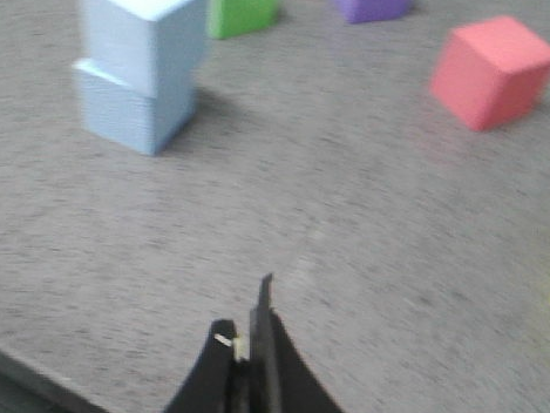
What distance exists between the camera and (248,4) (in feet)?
1.702

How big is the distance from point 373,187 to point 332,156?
0.040 metres

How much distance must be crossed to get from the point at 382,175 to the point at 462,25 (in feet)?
0.794

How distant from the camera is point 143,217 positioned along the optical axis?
0.386 metres

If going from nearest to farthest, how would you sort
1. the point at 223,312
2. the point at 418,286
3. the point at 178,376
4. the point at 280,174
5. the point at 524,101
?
the point at 178,376
the point at 223,312
the point at 418,286
the point at 280,174
the point at 524,101

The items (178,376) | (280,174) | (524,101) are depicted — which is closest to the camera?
(178,376)

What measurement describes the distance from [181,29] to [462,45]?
23.2 cm

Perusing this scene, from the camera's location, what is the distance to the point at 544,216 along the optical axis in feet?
1.418

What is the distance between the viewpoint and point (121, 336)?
328 mm

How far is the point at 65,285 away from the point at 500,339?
26.5 cm

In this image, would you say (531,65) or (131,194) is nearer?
(131,194)

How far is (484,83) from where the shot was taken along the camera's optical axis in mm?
461

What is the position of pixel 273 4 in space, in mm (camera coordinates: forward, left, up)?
(535, 1, 187)

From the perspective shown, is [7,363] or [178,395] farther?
[7,363]

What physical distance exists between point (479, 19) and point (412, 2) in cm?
6.8

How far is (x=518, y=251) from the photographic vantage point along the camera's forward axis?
40.7 centimetres

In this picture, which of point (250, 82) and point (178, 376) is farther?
point (250, 82)

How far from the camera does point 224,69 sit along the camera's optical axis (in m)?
0.501

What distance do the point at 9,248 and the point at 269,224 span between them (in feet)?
0.552

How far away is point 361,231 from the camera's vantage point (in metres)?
0.401

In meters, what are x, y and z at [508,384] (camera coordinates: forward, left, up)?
(0.342, -0.132, -0.101)

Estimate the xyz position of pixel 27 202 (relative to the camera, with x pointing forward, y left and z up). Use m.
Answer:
(0.381, 0.167, 0.003)

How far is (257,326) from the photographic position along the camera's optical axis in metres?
0.106
